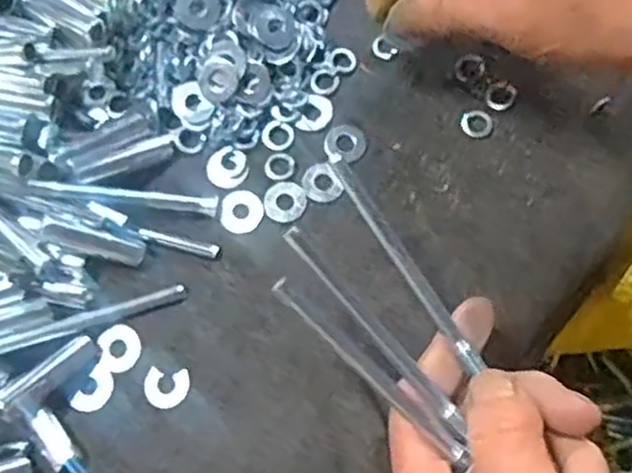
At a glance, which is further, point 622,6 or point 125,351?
point 125,351

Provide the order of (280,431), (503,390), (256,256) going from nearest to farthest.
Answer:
1. (503,390)
2. (280,431)
3. (256,256)

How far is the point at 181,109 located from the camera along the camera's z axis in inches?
13.14

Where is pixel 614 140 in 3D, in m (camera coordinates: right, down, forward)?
(0.129, -0.042, 0.321)

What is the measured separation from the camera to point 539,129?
0.328 m

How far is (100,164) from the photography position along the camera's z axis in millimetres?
317

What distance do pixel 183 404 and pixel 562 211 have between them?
17.6 centimetres

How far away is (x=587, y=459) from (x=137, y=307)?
7.13 inches

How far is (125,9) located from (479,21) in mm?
159

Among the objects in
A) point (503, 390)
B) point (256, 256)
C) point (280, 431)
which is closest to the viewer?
point (503, 390)

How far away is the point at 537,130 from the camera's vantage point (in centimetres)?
32.8

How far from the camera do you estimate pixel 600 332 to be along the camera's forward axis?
0.401 m

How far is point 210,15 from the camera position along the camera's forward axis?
33.0 cm

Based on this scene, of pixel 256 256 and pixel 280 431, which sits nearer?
pixel 280 431

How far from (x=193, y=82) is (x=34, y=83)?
68 mm

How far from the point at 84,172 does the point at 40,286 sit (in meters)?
0.051

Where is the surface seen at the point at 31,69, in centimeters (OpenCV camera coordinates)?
(-12.3, -7.2, 32.0)

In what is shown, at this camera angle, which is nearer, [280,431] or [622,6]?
[622,6]

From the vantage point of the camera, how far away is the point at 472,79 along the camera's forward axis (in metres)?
0.339

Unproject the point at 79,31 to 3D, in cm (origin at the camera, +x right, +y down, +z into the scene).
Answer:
(-10.3, -9.0, 32.4)

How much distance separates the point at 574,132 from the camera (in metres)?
0.325

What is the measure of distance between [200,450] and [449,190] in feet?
0.492

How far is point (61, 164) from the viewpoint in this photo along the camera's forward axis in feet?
1.028
